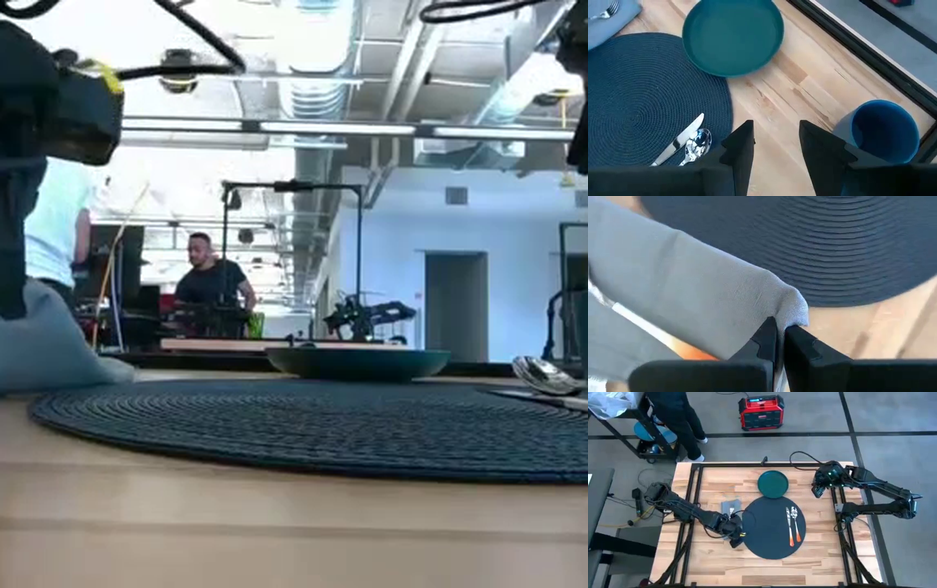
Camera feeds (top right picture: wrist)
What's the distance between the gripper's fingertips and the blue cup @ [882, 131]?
9.4 in
